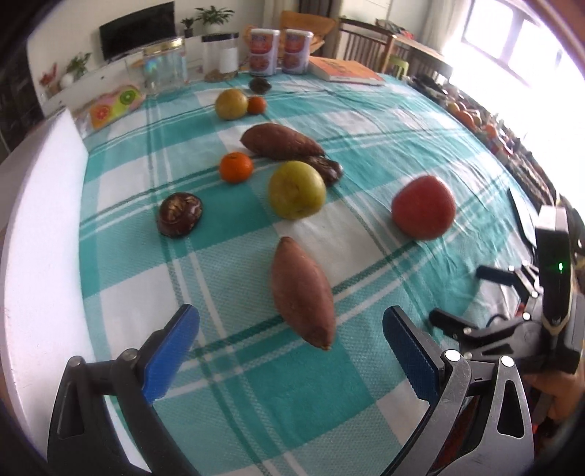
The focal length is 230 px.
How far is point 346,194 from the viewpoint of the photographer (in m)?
0.231

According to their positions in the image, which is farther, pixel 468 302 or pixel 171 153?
pixel 171 153

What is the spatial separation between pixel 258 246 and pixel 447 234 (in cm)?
22.0

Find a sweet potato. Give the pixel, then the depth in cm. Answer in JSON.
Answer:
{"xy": [302, 291], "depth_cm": 13.2}

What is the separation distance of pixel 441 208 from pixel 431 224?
0.017 m

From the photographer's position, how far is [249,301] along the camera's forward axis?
164 mm

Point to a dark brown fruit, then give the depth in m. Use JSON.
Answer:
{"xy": [180, 214], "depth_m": 0.174}

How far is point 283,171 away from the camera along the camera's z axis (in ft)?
0.586

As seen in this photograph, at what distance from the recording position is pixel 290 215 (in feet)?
0.626

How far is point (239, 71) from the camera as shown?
1.353 feet

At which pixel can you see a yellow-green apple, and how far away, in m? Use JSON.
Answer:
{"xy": [297, 189], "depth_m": 0.173}

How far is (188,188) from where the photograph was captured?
0.215 meters

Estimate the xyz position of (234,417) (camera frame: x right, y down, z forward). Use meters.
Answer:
(-0.037, 0.120, 0.117)

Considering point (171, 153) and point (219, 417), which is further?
point (171, 153)

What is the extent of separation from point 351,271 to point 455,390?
0.462 ft

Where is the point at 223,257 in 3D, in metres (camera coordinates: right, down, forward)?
(-0.055, 0.012, 0.180)

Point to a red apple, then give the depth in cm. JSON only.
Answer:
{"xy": [423, 207], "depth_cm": 17.3}

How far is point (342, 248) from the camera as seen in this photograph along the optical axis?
196 millimetres

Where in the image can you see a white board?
[40, 227]

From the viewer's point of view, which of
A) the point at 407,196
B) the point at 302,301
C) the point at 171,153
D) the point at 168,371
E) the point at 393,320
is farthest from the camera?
the point at 171,153

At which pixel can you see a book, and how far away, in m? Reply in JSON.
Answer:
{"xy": [346, 71], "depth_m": 0.440}

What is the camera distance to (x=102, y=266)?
15.8 cm

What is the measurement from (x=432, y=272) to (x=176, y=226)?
242mm
